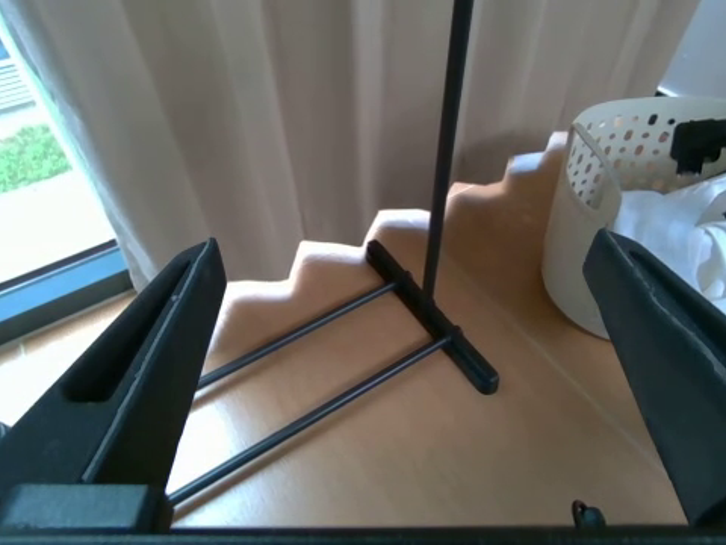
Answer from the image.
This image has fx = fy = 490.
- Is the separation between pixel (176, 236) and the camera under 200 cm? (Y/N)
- Y
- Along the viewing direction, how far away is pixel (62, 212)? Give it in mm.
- 1084 mm
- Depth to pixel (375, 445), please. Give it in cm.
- 81.1 cm
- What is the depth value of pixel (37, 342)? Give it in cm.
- 97.1 cm
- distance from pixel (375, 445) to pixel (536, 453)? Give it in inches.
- 10.2 in
